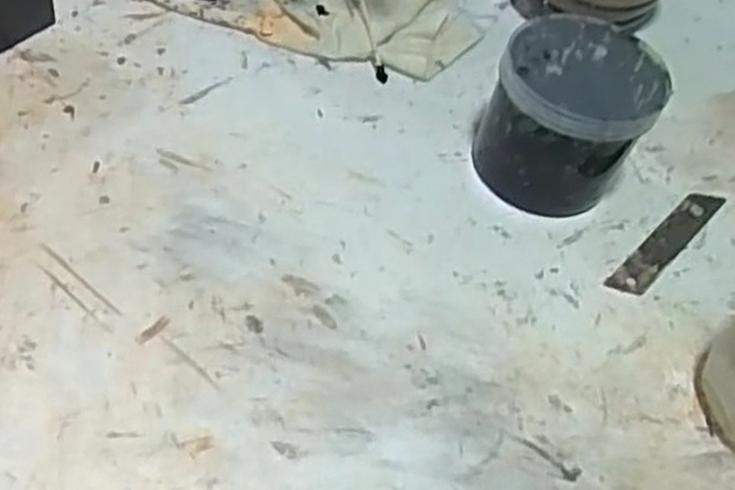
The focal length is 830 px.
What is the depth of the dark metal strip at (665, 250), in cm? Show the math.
Endpoints: (712, 195), (619, 291)
Real size ≈ 7.3 cm
Apparent size = √((712 - 619)² + (291 - 195)²) = 134 px
Depth = focal length × real size / apparent size = 830 × 7.3 / 134 = 45.2 cm
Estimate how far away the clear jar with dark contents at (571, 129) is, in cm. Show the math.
Endpoints: (610, 24), (521, 210)
Real size ≈ 11.2 cm
Apparent size = √((610 - 521)² + (210 - 24)²) = 206 px
Depth = focal length × real size / apparent size = 830 × 11.2 / 206 = 45.1 cm
